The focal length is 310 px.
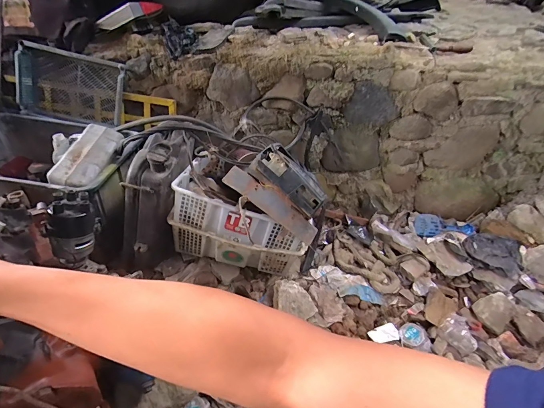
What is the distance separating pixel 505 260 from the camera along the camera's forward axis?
115.4 centimetres

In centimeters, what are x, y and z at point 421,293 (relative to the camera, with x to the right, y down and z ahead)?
(53.9, 32.3, 112.0)

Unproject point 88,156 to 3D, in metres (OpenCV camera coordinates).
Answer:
(-0.583, -0.152, 0.987)

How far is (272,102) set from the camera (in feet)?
4.081

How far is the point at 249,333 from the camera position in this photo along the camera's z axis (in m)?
0.232

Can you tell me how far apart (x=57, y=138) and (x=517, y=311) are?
173.8 cm

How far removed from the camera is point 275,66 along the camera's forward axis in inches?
45.92

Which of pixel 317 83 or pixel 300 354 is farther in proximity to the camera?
pixel 317 83

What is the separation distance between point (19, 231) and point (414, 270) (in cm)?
118.9

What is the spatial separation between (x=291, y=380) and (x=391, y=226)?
1289 mm

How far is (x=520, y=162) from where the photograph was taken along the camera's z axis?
1.195 m

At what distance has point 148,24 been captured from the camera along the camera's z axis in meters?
1.264

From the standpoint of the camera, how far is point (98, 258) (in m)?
1.116

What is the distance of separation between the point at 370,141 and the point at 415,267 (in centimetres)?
52.9

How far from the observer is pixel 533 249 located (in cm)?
115.0

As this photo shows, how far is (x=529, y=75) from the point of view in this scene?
103.6 centimetres

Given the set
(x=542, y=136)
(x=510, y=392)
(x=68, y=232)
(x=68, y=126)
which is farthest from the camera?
(x=68, y=126)

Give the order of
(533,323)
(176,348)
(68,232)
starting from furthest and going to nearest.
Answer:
(533,323) → (68,232) → (176,348)

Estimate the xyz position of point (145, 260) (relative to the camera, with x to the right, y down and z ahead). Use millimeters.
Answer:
(-455, 202, 1115)

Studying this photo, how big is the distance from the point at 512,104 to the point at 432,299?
72.5cm

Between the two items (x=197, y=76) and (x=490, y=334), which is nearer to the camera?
(x=490, y=334)

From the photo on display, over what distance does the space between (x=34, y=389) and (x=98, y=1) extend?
1.443 metres

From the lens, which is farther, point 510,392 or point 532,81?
point 532,81
